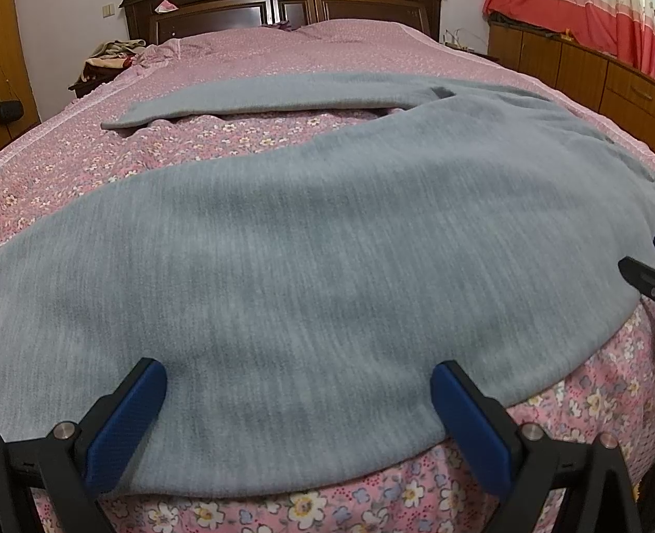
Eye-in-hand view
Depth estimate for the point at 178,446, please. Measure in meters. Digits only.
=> 0.085
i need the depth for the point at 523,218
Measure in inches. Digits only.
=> 5.7
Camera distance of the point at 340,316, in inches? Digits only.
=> 4.5
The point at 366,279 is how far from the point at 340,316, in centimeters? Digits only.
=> 1.8
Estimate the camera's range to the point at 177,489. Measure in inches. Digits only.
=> 2.9
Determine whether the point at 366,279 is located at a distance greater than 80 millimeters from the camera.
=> Yes.
